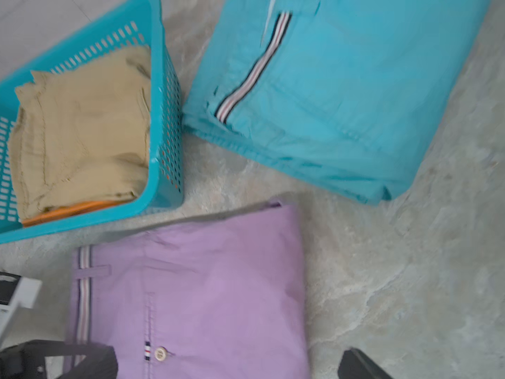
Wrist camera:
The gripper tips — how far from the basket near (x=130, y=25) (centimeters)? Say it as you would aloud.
thirty-eight centimetres
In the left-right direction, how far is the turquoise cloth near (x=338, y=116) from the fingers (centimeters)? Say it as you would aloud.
right by ten centimetres
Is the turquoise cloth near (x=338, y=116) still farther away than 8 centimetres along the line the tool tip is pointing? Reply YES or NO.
YES
